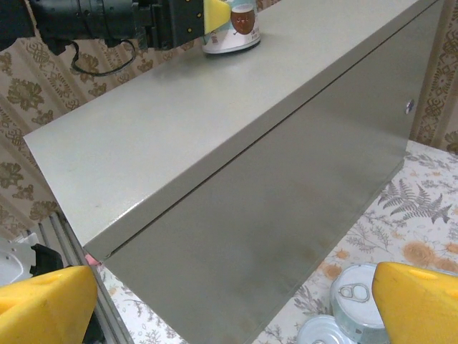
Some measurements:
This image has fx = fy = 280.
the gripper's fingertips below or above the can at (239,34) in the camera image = below
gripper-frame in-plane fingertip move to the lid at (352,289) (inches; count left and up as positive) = [-5.7, -7.6]
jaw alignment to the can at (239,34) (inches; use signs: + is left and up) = [-0.4, 3.1]
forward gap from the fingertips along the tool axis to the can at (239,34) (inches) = 11.2
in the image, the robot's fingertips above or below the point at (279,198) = below
